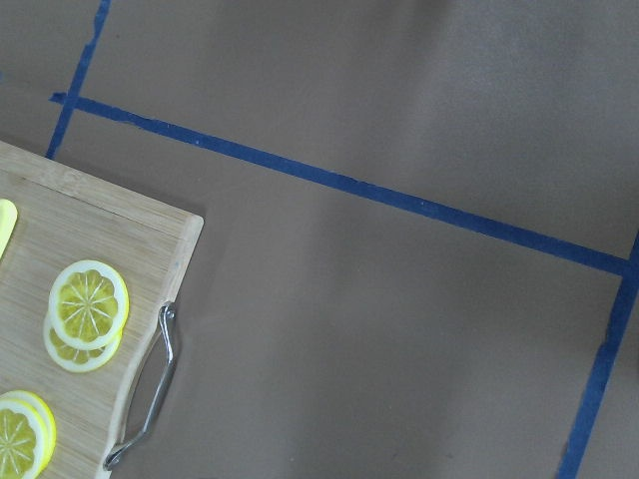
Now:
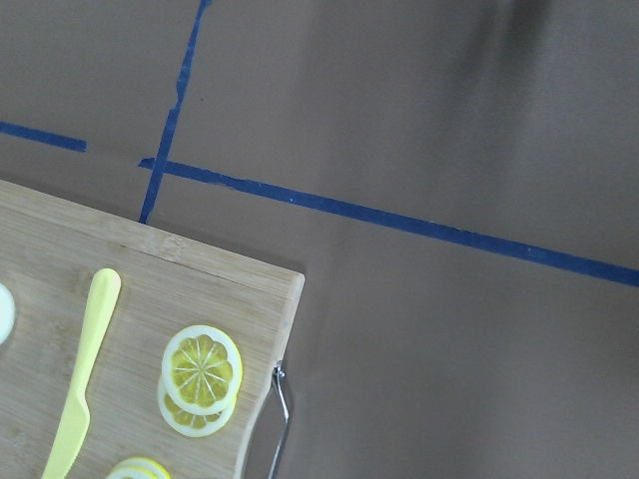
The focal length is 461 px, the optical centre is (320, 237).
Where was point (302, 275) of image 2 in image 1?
[199, 218]
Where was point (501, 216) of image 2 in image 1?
[398, 169]
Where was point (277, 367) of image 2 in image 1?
[164, 307]
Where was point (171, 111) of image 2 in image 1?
[86, 46]
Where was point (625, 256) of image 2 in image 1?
[512, 215]
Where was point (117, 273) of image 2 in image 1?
[14, 205]
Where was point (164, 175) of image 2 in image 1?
[74, 110]
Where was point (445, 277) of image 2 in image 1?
[339, 227]
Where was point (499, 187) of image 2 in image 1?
[399, 140]
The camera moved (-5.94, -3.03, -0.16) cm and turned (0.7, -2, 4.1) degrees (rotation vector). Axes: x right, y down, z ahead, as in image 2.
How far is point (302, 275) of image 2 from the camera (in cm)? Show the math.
Match in image 1: (199, 218)
Lens distortion: small
Corrected for the turn = (199, 218) rotated by (-0.7, 2, -4.1) degrees = (215, 232)
Parallax in x = 215 - 302 = -87 px
Pixels from centre = 215 - 320 = -105 px
Depth = (focal length * move right - pixels from centre * move ahead) / parallax = (461 * (-5.94) - (-105) * (-0.16)) / (-87) = (-2738.34 - 16.8) / (-87) = -2755.14 / (-87) = 31.7 cm
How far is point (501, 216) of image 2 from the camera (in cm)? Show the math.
Match in image 1: (398, 169)
Lens distortion: small
Corrected for the turn = (398, 169) rotated by (-0.7, 2, -4.1) degrees = (410, 168)
Parallax in x = 410 - 501 = -91 px
Pixels from centre = 410 - 320 = 90 px
Depth = (focal length * move right - pixels from centre * move ahead) / parallax = (461 * (-5.94) - 90 * (-0.16)) / (-91) = (-2738.34 - (-14.4)) / (-91) = -2723.94 / (-91) = 29.9 cm
